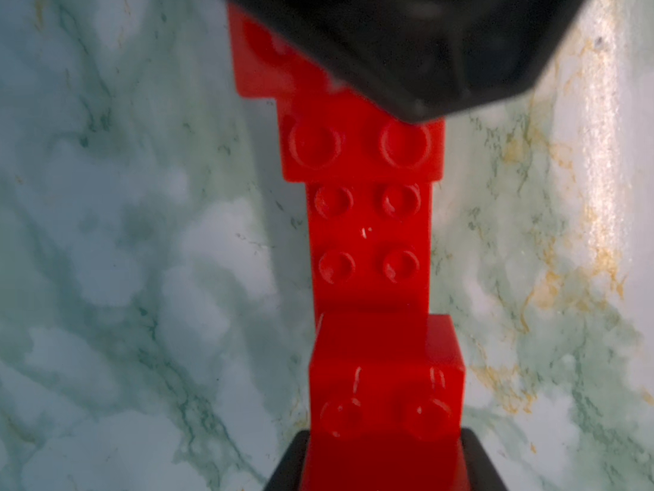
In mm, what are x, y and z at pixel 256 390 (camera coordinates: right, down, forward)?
(-27, 55, 171)

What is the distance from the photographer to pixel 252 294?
156 mm

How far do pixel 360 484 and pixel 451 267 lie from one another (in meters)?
0.085

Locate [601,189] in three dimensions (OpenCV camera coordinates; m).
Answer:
(0.094, -0.018, 0.125)

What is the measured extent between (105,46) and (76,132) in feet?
0.094

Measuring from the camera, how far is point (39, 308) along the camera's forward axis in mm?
168

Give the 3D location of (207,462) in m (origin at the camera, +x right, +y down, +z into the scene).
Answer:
(-0.050, 0.088, 0.188)

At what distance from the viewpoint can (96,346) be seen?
172 millimetres

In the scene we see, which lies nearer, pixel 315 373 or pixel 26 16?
pixel 315 373

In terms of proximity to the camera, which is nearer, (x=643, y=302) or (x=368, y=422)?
(x=368, y=422)

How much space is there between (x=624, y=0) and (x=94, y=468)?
26.3 cm

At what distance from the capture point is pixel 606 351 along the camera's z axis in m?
0.145

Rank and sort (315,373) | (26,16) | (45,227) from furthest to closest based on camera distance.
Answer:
(45,227) > (26,16) > (315,373)

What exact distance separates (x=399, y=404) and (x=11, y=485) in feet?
0.697

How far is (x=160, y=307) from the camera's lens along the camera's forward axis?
16.2 centimetres

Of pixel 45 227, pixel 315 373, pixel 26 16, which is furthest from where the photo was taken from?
pixel 45 227

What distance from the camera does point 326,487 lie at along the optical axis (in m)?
0.073

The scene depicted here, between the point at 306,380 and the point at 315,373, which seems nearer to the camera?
the point at 315,373

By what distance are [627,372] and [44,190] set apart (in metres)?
0.225

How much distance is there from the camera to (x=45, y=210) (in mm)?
153

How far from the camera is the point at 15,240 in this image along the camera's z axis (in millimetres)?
159

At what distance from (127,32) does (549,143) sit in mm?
137

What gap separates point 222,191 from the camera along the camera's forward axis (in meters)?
0.143
